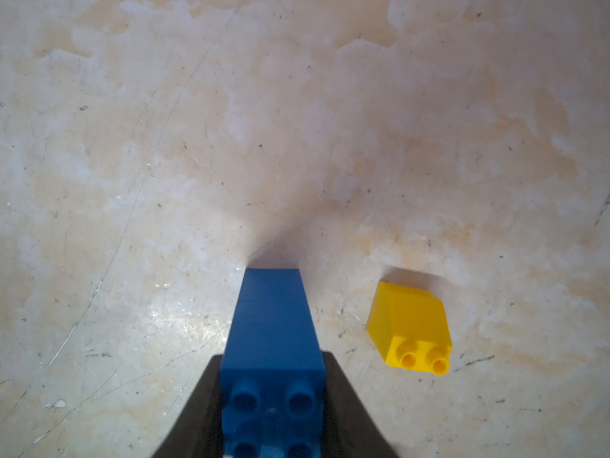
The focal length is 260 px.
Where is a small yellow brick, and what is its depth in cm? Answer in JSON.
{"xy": [406, 324], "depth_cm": 13.5}
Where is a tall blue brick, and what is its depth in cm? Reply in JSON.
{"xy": [272, 369], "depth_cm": 7.6}
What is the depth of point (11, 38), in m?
0.129
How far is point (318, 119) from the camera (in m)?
0.138
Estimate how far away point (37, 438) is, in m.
0.175
